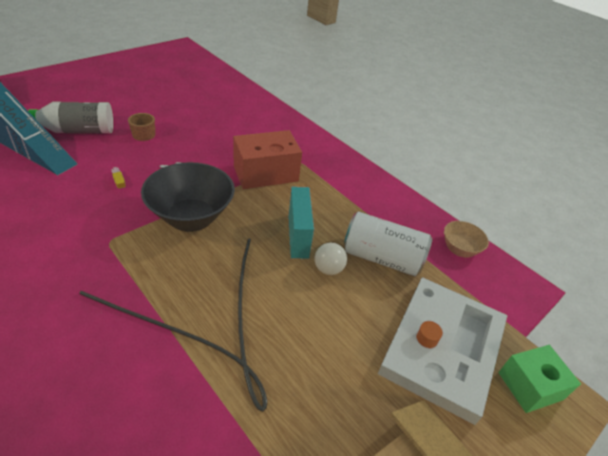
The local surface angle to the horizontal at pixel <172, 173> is 61 degrees.
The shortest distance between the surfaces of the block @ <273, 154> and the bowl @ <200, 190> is 3.9 cm.
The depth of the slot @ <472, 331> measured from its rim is 2.1 cm.
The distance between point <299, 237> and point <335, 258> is 6.2 cm.
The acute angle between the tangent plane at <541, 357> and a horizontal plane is 0 degrees.
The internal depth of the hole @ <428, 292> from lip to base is 0.8 cm.
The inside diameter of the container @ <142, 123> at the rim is 4.2 cm.
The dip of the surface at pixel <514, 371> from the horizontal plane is 90 degrees.
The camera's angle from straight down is 46 degrees.
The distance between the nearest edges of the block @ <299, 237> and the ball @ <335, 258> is 1.2 cm.
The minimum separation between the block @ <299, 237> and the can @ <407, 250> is 4.9 cm.
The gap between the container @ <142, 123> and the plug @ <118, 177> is 10.1 cm.
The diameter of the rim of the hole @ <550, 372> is 2.3 cm.
